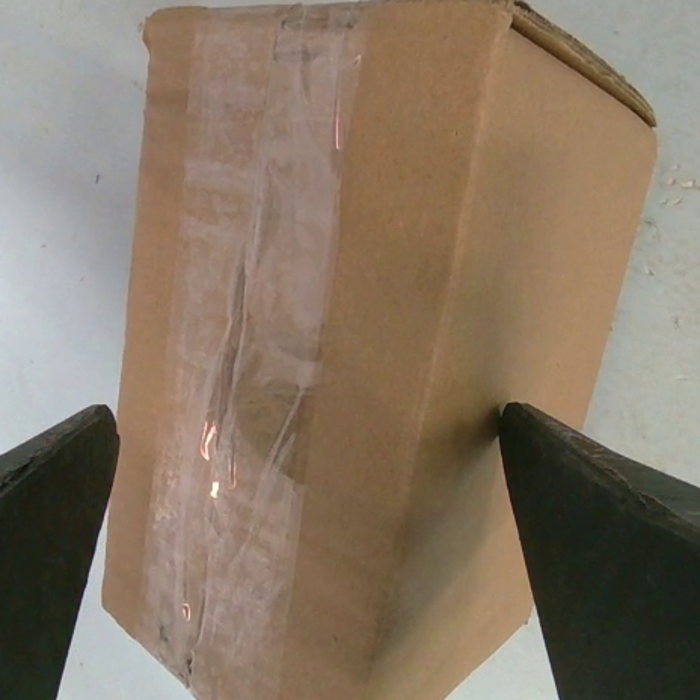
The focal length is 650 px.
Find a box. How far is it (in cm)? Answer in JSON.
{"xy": [400, 153], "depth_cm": 11.6}
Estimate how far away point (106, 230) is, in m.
0.36
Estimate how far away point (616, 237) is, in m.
0.19
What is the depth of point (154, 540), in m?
0.17
